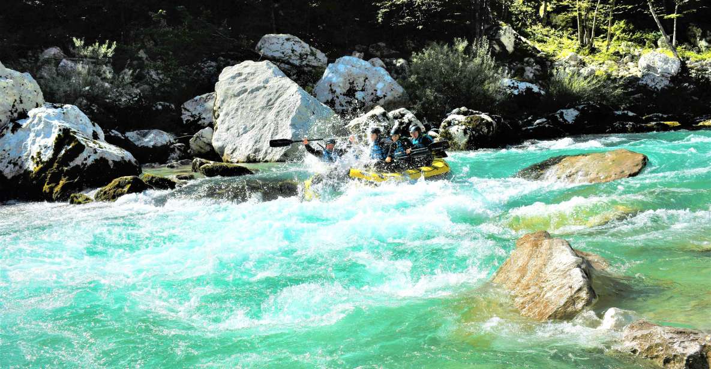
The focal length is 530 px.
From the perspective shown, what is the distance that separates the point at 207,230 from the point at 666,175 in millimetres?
7363

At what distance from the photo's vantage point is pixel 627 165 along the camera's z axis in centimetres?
904

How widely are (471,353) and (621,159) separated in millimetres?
7145

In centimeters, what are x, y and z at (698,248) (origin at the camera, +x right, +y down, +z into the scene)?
(332, 62, 509)

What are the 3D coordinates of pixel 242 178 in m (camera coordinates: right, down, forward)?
(-2.30, -0.13, 10.66)

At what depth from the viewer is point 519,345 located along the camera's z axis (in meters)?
3.53

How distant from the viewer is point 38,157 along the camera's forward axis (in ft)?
33.7

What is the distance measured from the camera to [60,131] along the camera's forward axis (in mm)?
10367

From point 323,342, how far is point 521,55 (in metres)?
22.6

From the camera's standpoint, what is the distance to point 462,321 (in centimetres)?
399

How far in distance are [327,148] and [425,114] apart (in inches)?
282

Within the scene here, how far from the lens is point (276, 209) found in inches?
322

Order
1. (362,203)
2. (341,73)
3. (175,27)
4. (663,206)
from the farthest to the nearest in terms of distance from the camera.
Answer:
(175,27) → (341,73) → (362,203) → (663,206)

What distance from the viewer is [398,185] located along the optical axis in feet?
30.1

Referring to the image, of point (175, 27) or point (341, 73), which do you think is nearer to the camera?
point (341, 73)

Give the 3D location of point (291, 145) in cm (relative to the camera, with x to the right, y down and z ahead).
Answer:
(-157, -96, 1288)

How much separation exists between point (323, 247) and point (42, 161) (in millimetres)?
7037

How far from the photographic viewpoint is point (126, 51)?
62.7 ft

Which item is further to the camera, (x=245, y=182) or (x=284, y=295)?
(x=245, y=182)

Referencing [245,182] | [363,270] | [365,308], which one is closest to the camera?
[365,308]

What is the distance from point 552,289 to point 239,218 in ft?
16.4

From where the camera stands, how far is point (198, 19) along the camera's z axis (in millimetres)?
20484

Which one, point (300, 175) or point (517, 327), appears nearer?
point (517, 327)
